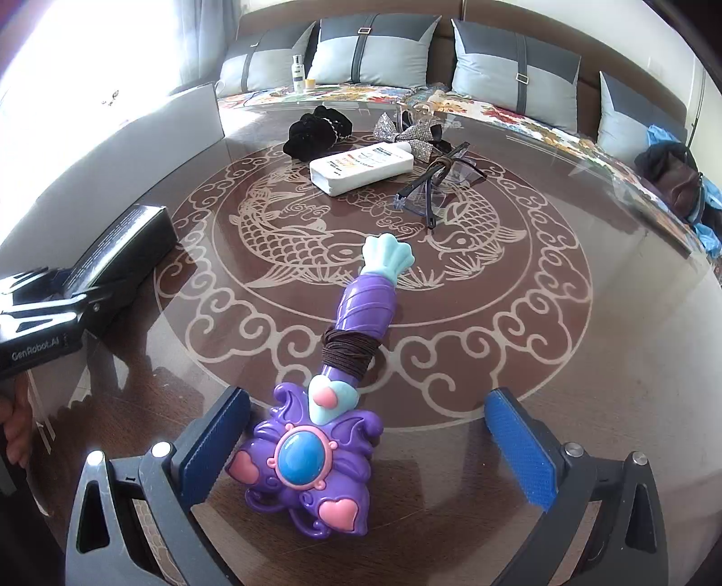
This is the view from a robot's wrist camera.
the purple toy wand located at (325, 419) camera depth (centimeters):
8.8
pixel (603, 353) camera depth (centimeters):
12.1
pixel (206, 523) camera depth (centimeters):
7.6
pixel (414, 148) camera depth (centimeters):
23.1
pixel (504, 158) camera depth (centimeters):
26.9
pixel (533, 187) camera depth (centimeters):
23.0
